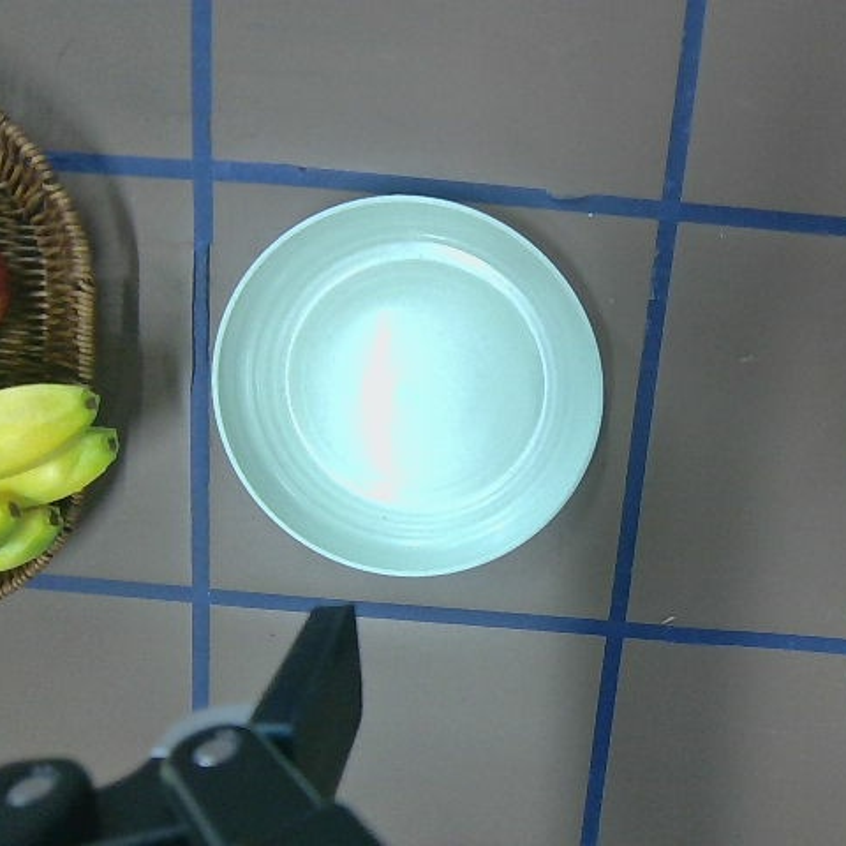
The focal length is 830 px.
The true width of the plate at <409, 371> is 7.8 in.
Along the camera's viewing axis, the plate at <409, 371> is 17.1 in out.
